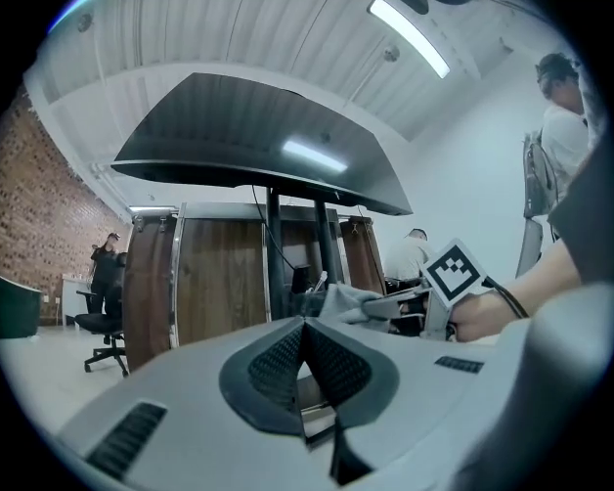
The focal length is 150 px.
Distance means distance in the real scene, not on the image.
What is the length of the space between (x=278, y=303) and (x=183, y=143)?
570mm

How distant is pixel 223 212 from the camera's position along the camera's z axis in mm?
609

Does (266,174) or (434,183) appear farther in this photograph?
(434,183)

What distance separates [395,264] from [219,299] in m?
1.346

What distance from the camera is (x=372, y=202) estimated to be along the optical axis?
63.1 cm

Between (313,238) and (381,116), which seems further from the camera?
(381,116)

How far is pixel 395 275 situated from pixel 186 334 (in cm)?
146.5

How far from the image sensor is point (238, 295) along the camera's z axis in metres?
0.530

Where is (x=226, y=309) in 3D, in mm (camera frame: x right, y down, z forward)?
(-307, 247, 498)

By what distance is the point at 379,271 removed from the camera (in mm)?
827

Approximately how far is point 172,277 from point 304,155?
70.0 centimetres

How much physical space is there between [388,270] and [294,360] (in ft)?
4.629

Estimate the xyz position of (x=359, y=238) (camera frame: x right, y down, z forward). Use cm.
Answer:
(31.4, -4.3, 85.2)

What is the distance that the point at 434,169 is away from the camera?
182.7cm

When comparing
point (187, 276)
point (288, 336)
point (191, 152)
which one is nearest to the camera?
point (288, 336)

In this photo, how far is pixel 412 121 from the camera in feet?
5.933

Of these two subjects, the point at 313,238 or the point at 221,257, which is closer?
the point at 221,257

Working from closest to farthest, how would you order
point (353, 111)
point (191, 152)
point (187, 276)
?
point (191, 152) → point (187, 276) → point (353, 111)

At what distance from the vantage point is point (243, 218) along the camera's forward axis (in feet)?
2.080

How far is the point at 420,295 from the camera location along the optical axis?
6.72 inches

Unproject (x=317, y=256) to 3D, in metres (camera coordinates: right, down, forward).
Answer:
(0.049, 0.054, 0.699)

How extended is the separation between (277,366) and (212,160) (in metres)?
0.467

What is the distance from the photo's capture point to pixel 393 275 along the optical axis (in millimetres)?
1208
